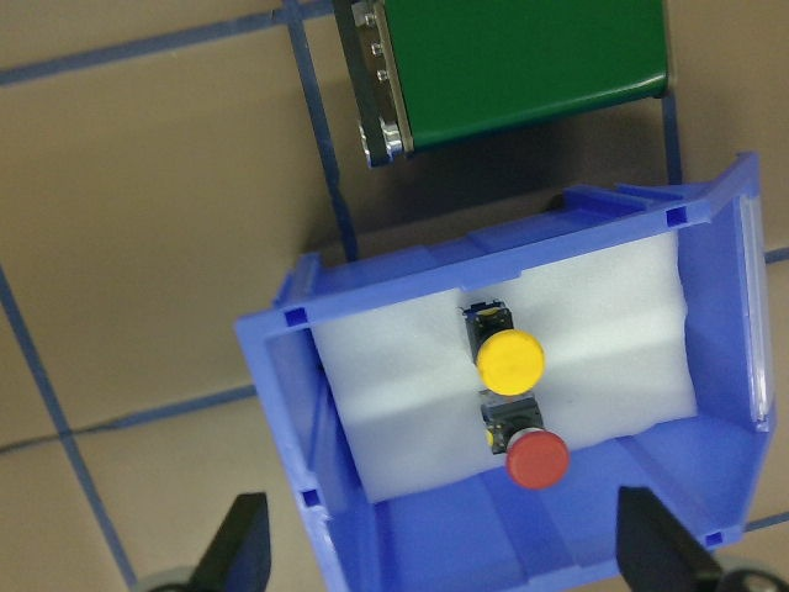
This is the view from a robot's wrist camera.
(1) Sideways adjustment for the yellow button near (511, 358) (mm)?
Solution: right 53 mm
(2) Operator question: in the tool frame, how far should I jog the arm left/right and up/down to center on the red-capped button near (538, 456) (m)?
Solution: right 0.070 m, down 0.056 m
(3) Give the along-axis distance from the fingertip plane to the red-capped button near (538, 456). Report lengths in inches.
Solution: 6.8 in
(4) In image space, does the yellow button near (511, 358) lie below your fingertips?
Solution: no
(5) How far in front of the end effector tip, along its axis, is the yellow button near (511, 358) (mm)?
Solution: 169 mm
